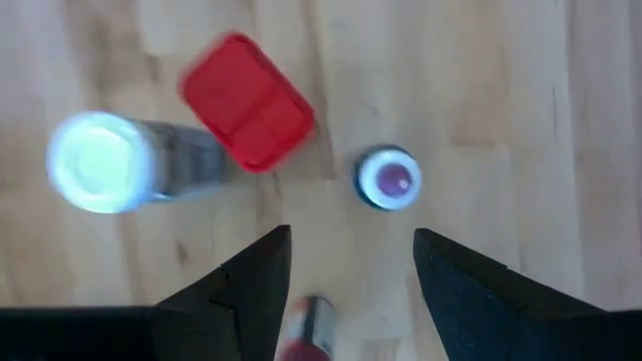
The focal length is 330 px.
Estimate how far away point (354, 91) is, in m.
0.240
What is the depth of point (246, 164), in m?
0.166
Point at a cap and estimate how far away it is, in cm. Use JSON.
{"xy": [101, 156], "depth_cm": 13.9}
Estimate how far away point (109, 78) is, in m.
0.244
